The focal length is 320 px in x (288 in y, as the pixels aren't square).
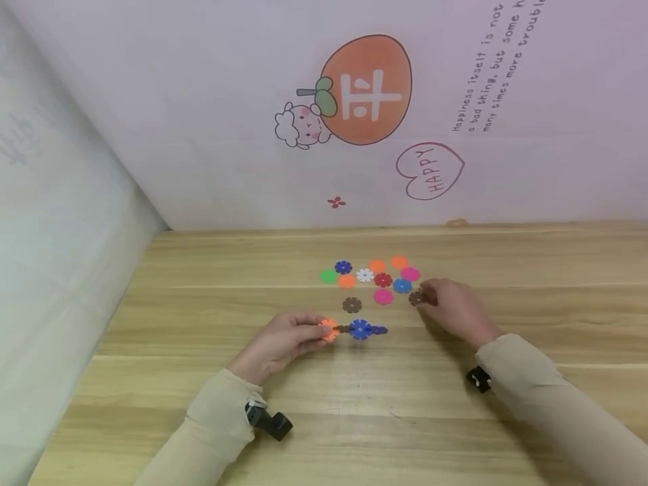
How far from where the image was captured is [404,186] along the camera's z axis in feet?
1.91

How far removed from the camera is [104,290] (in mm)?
540

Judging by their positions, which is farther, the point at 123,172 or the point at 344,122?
the point at 123,172

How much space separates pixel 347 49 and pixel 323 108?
86 mm

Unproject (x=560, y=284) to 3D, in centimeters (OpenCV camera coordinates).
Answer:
(42.1, 8.2, 59.2)

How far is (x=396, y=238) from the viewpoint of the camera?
25.89 inches

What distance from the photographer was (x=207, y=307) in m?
0.57

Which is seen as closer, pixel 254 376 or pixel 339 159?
pixel 254 376

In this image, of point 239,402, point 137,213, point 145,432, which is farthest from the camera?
point 137,213

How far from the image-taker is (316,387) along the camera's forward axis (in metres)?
0.47

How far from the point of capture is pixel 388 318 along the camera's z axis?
0.54m

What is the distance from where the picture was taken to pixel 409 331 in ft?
1.71

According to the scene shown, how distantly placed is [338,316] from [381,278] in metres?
0.11

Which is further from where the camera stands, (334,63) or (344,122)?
(344,122)

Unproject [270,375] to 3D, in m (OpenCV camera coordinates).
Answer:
(-0.069, 0.191, 0.413)

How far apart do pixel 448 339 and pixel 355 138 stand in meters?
0.37

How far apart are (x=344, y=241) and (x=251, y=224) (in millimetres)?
207

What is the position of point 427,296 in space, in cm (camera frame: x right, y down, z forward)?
(17.7, 10.3, 55.9)

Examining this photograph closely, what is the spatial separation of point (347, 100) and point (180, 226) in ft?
1.57

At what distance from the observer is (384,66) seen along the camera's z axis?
40.5 centimetres

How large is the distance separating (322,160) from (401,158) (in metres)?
0.13

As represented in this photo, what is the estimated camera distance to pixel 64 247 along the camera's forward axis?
450mm

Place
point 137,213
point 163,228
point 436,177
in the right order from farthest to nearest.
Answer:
point 163,228, point 137,213, point 436,177
